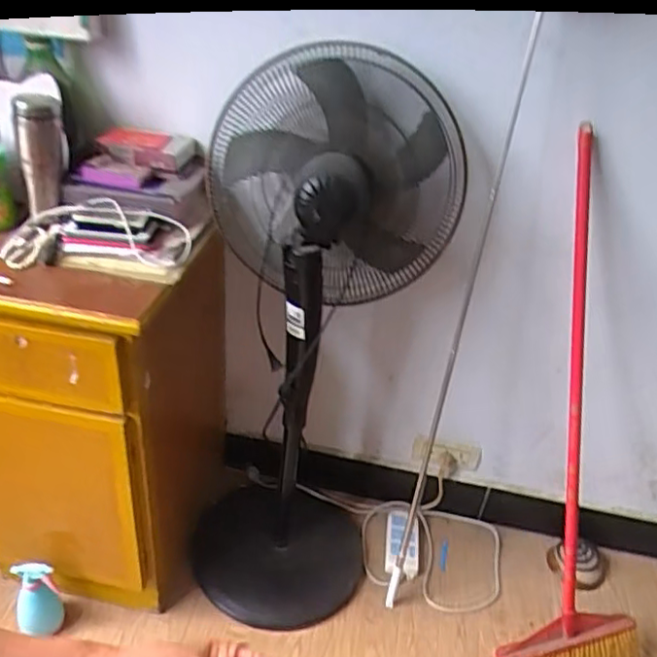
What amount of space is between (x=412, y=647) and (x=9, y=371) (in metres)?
0.975

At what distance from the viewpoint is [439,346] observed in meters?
1.279

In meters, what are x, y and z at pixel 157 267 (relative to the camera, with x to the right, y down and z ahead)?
(-0.275, -0.098, 1.024)

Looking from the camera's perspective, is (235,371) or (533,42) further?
(235,371)

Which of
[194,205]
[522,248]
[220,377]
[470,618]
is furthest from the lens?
[220,377]

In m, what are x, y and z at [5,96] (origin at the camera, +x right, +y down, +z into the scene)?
(-0.556, -0.399, 1.094)

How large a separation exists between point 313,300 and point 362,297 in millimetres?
139

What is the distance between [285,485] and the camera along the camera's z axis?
1457 mm

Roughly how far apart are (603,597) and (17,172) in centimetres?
154.3

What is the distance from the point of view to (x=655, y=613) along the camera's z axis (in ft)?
4.791

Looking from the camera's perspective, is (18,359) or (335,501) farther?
(335,501)

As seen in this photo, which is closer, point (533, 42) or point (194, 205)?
point (533, 42)

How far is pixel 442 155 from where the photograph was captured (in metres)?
1.149

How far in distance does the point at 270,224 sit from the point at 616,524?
3.731ft

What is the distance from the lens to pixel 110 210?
108.3 centimetres

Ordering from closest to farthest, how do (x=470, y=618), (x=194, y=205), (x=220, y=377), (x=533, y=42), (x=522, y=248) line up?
(x=533, y=42) < (x=194, y=205) < (x=522, y=248) < (x=470, y=618) < (x=220, y=377)

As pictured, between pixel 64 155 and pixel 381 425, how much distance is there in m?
0.881

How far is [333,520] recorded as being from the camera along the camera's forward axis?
156.0 centimetres

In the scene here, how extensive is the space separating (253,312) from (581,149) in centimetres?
68.9

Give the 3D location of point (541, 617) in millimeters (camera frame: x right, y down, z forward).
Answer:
(477, 646, 1422)

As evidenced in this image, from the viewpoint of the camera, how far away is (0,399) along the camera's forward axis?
1045 millimetres

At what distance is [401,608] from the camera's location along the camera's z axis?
4.599ft

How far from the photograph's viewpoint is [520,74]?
100.0 cm
